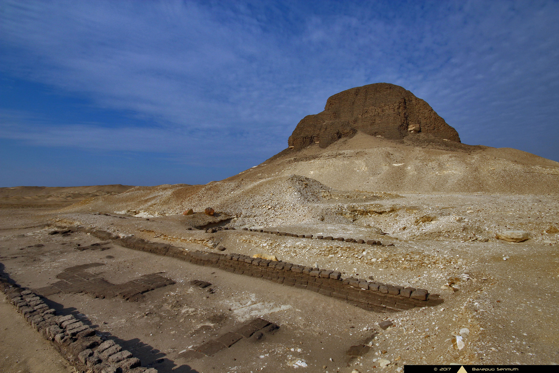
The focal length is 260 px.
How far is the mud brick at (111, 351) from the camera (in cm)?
348.6
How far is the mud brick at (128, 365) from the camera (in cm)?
325.8
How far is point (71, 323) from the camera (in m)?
4.24
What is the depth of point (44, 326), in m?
4.37
